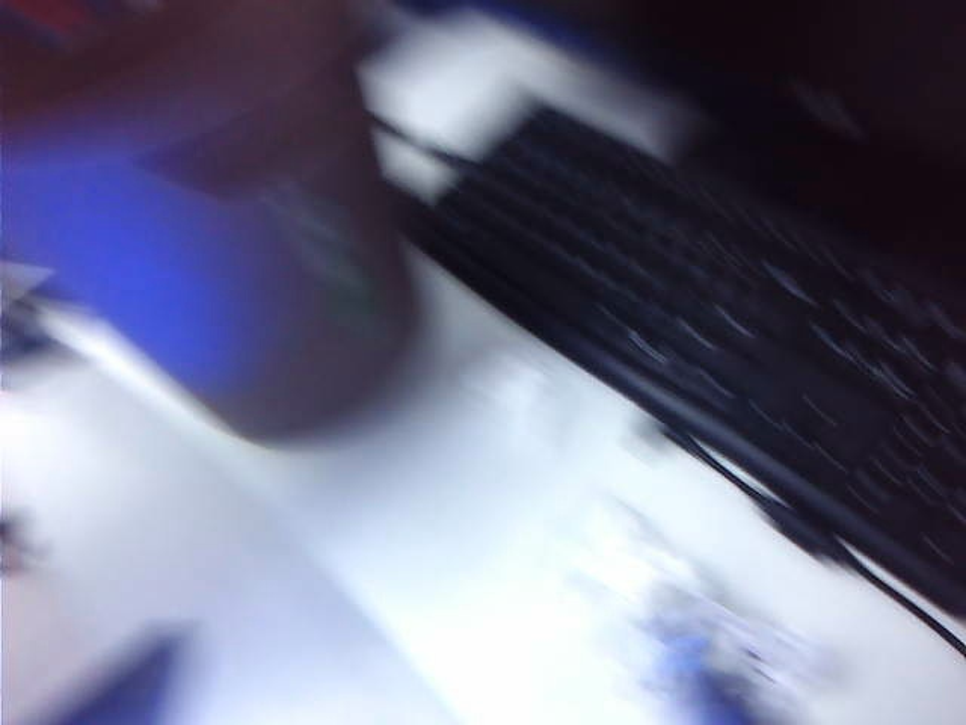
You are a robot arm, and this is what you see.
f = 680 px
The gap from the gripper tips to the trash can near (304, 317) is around 0.242 m.
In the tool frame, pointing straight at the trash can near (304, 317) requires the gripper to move down.
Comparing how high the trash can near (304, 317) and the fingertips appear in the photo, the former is higher.
